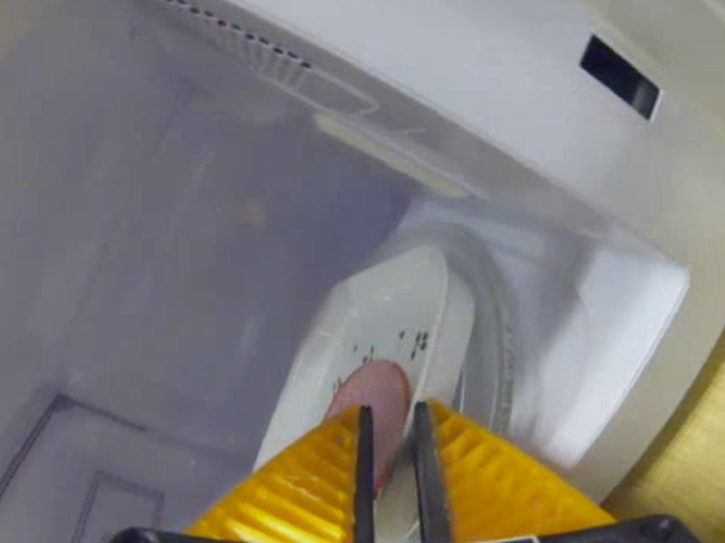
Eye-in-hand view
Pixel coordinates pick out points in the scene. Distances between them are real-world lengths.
Pixel (497, 459) and pixel (160, 534) sit about 8.0 cm from each other.
Pixel (662, 328) sits 11.7 cm from the camera.
Pixel (402, 47) and pixel (708, 284) differ in depth, and the closer of them is pixel (402, 47).
The z-distance from the camera to pixel (645, 107) is 9.3 cm.
The distance of pixel (402, 47) from pixel (704, 501) is about 16.3 cm.
Between pixel (160, 534) and pixel (497, 459), the lens is nearest to pixel (160, 534).
